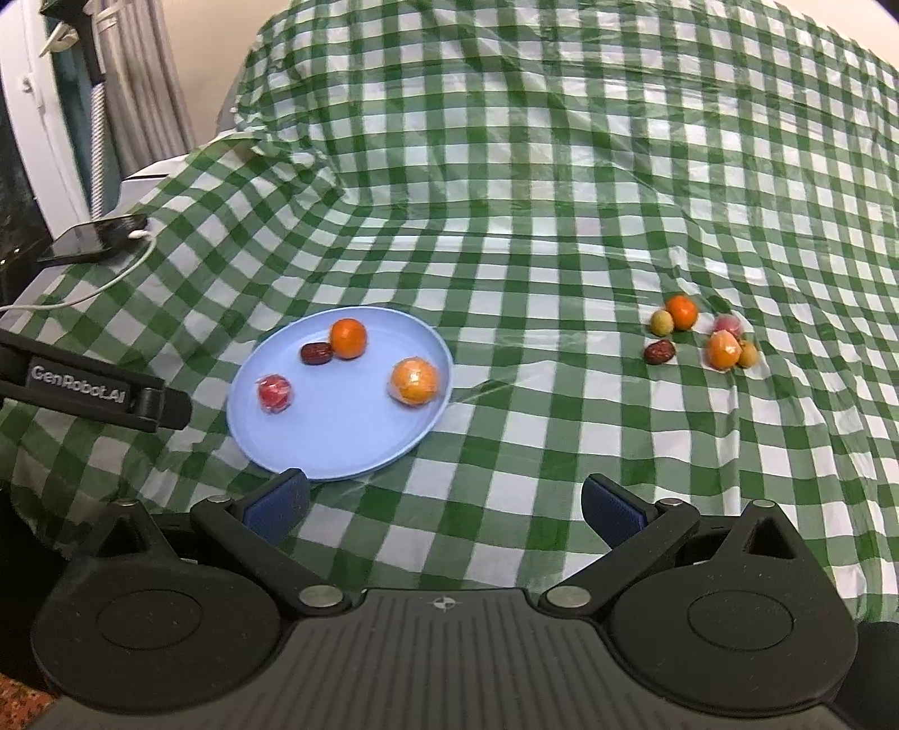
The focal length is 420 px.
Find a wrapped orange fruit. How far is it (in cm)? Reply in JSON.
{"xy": [414, 381], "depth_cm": 33.0}
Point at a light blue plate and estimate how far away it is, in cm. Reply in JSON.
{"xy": [337, 443], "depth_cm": 32.4}
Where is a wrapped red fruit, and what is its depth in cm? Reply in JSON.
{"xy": [275, 393], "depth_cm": 33.6}
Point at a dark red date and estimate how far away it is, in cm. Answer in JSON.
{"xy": [316, 353], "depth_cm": 38.1}
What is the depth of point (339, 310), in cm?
41.0
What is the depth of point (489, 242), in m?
0.520
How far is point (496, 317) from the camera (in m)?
0.423
